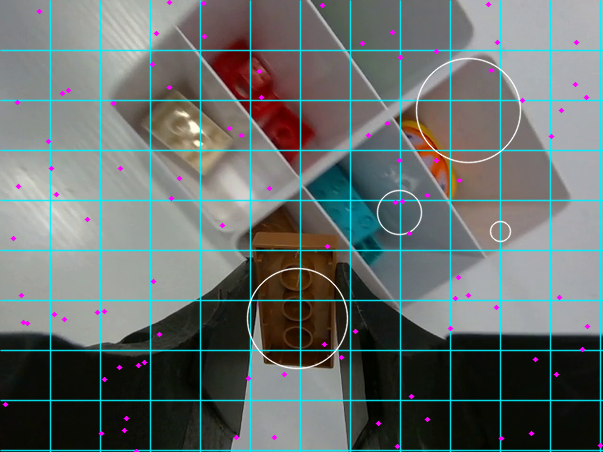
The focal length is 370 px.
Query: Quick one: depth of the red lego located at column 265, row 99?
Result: 265 mm, roughly.
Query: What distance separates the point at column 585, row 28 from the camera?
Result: That's 355 mm.
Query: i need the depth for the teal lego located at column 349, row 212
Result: It's roughly 258 mm from the lens.
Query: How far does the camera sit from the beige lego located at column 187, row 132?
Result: The depth is 241 mm.
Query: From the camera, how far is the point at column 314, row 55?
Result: I'd say 197 mm.
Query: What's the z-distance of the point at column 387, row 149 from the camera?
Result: Depth: 203 mm.
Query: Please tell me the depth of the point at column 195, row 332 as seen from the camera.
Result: 78 mm from the camera.
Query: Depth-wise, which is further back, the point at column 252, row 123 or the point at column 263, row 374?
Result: My answer is the point at column 263, row 374.
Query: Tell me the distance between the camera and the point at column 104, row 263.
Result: I'd say 254 mm.
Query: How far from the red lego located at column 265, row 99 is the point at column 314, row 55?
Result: Around 76 mm, point to point.
